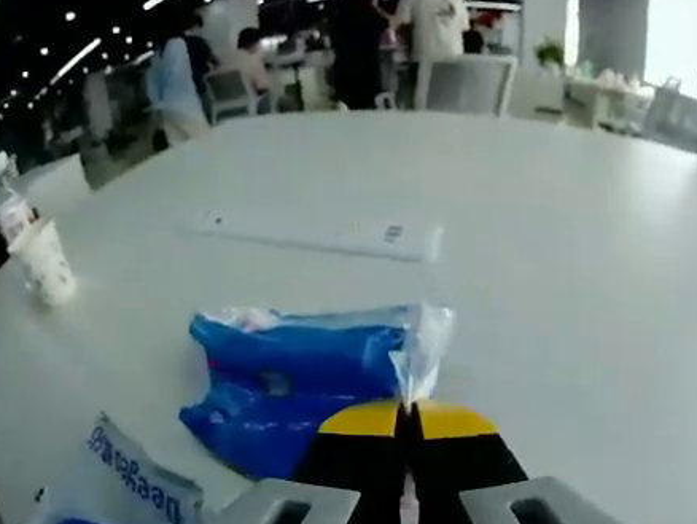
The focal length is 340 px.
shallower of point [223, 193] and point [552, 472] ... point [552, 472]
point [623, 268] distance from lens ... 0.211 metres
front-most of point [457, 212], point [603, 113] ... point [457, 212]
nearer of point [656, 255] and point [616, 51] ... point [656, 255]
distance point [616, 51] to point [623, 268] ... 4.996 metres
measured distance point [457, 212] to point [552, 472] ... 0.252 metres
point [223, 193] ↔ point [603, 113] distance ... 3.294 metres
